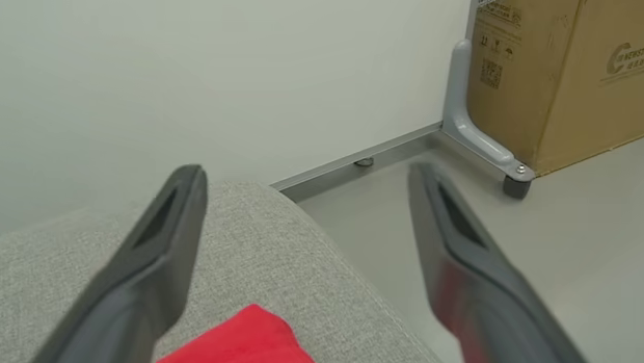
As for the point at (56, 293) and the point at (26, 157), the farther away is the point at (26, 157).
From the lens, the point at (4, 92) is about 0.487 m away.
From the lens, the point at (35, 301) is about 0.299 m away.
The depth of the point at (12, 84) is 0.488 m.
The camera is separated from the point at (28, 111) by 0.512 m.
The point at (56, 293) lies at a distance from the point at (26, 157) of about 0.301 m.
